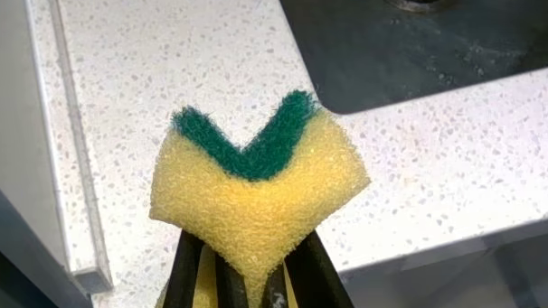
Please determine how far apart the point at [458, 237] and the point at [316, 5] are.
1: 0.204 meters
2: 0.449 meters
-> 2: 0.449 meters
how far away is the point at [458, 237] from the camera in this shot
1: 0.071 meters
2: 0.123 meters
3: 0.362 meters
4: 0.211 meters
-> 3: 0.362 meters
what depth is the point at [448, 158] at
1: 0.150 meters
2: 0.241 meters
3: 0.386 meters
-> 3: 0.386 meters
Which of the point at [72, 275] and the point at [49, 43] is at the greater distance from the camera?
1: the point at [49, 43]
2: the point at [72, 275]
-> 1: the point at [49, 43]
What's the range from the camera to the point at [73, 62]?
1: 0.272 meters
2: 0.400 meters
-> 2: 0.400 meters
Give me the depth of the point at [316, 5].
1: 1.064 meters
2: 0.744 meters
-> 2: 0.744 meters
